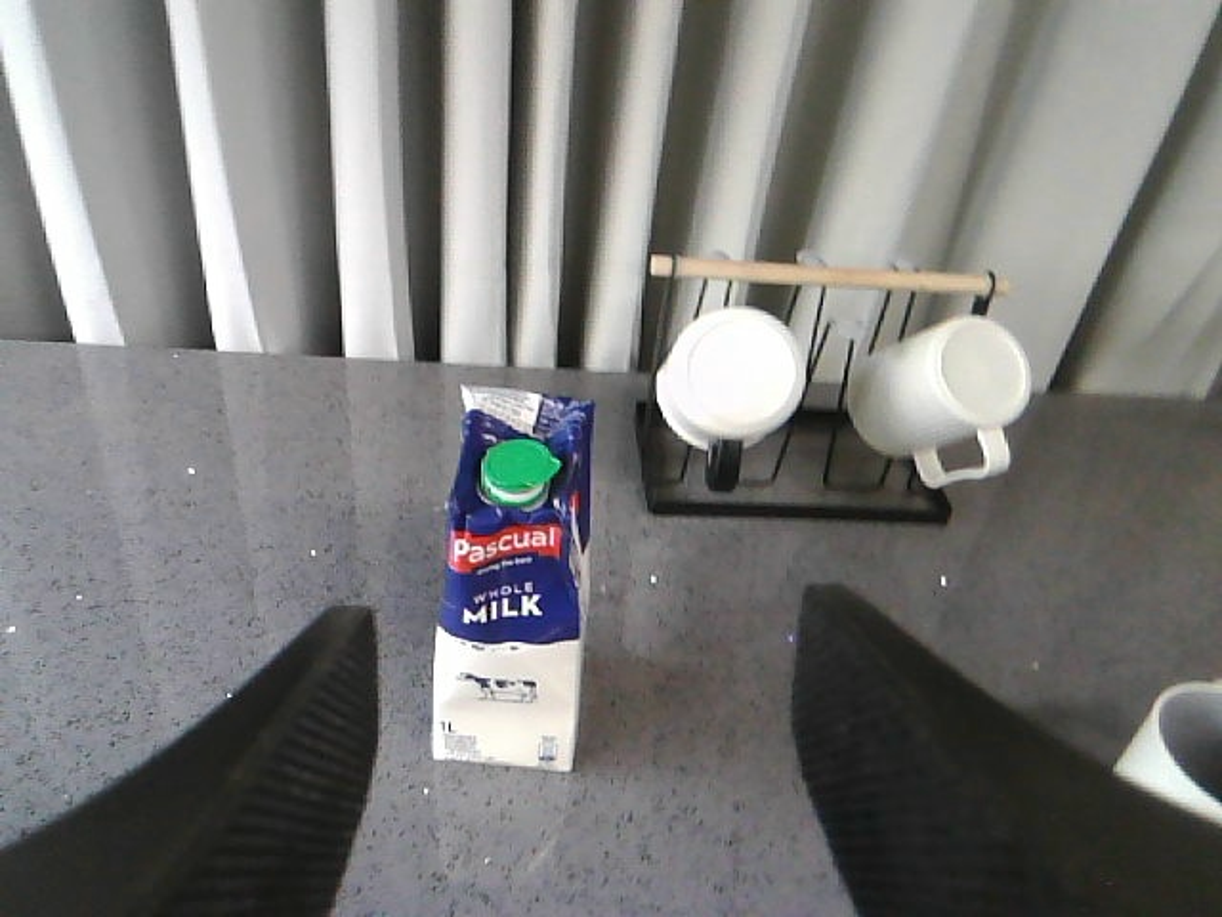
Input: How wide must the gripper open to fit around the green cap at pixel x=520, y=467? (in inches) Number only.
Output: 1.2
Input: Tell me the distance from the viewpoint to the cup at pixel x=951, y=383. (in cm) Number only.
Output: 60.2
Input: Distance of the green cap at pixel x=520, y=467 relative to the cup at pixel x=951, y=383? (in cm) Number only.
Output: 32.5
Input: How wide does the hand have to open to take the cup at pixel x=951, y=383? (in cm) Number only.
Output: 11.6
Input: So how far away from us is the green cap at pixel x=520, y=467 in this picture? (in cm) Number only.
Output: 40.8
